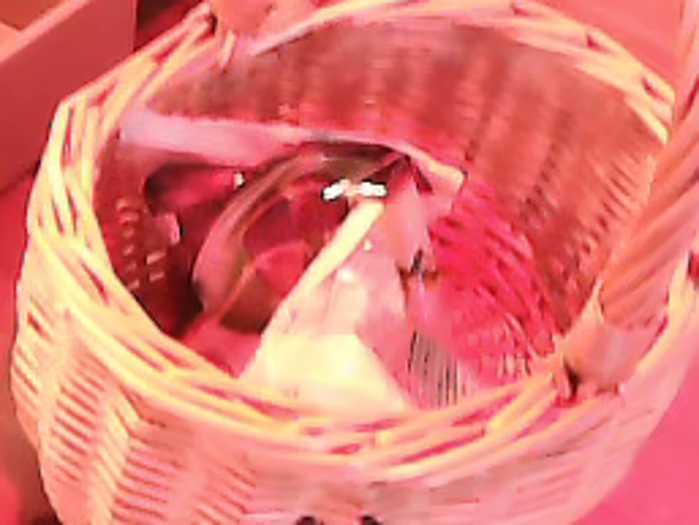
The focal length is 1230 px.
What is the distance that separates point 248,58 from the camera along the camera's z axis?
39.5cm

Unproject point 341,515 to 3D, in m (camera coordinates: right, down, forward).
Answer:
(-0.002, 0.064, 0.308)

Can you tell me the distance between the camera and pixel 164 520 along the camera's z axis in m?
0.333

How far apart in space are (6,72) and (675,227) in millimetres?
268

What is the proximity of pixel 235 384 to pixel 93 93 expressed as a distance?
11.1 centimetres

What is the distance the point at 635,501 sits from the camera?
1.449 ft

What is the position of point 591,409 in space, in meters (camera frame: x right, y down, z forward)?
(0.061, 0.037, 0.313)

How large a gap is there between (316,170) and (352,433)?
0.398 feet

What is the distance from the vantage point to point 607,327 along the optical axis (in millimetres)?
300

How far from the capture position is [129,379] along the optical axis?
301mm

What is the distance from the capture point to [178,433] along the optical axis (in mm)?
308

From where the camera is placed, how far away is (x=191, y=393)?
0.297 m

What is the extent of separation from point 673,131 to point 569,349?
0.074m

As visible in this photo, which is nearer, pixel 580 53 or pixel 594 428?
pixel 594 428

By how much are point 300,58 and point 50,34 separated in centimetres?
10.9

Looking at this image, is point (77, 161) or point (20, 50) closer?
point (77, 161)

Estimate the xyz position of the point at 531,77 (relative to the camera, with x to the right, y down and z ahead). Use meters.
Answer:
(0.064, -0.065, 0.434)

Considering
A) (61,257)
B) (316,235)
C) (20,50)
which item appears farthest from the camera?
(20,50)

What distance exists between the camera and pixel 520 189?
47.1cm

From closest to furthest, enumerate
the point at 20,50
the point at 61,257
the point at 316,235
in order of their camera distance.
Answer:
the point at 61,257
the point at 316,235
the point at 20,50

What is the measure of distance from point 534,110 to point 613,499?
0.142 metres

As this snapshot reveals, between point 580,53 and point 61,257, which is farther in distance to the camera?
point 580,53

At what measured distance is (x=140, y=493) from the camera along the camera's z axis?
330 millimetres
